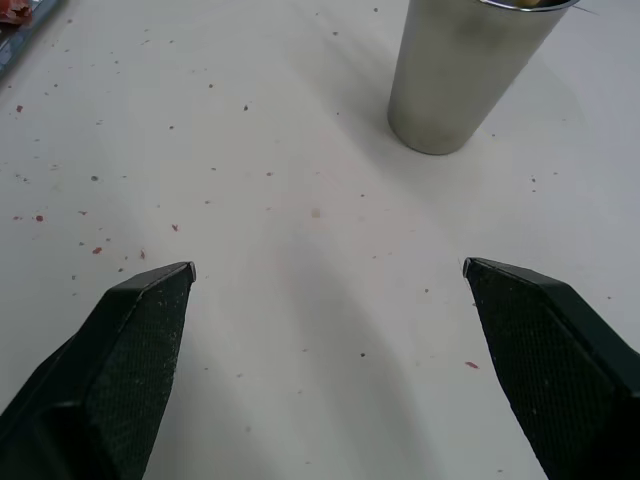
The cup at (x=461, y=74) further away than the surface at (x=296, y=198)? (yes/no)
no
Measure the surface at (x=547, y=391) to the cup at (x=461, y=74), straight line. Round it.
~14 centimeters
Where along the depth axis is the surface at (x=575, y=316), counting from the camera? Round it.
~7 centimeters
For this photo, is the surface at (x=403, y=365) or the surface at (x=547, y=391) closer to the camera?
the surface at (x=547, y=391)
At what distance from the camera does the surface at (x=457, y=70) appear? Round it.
~17 centimeters
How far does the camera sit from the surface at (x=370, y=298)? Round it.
~18 centimeters
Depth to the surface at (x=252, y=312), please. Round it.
~17 centimeters
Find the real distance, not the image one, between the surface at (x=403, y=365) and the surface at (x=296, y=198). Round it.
~9 centimeters
